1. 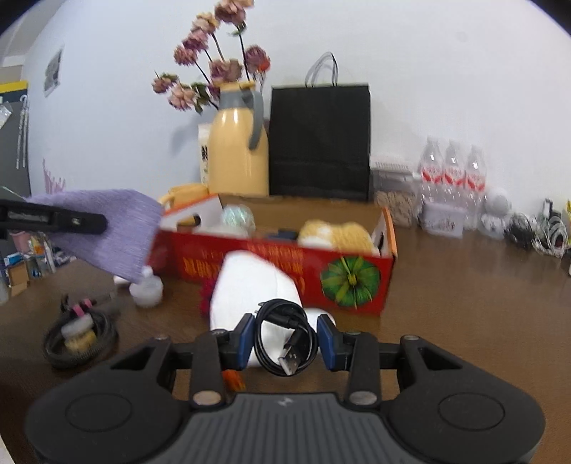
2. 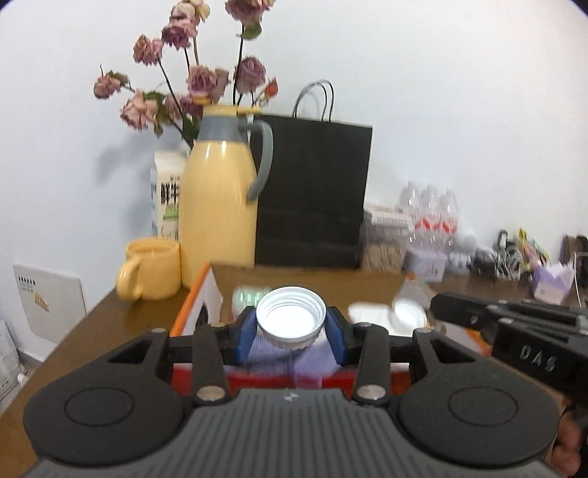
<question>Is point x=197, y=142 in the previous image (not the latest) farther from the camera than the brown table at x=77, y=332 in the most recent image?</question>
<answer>yes</answer>
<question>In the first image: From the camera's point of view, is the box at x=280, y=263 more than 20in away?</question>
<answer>no</answer>
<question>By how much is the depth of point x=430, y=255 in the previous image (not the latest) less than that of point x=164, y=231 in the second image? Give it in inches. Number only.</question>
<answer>3</answer>
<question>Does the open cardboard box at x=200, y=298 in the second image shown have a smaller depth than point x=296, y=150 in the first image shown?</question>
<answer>yes</answer>
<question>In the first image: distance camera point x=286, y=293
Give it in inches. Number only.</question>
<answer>9</answer>
